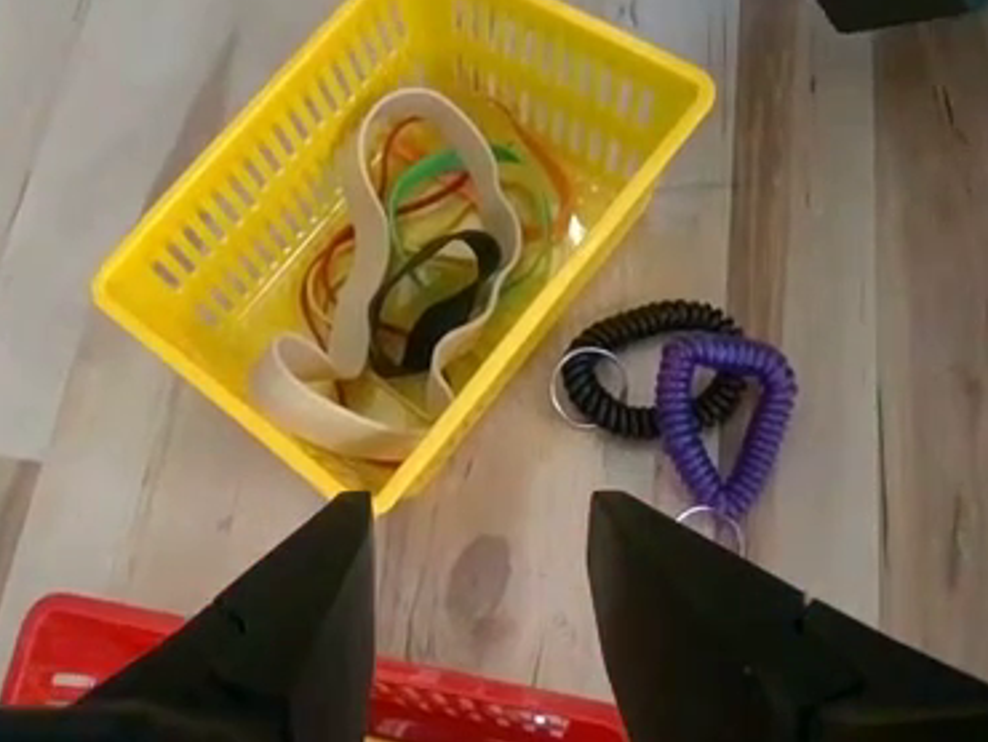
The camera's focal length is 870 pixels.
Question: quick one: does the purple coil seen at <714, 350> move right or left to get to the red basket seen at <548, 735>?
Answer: left

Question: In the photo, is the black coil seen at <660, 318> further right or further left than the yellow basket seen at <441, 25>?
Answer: right

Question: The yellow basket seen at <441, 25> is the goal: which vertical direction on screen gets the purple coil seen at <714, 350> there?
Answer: up

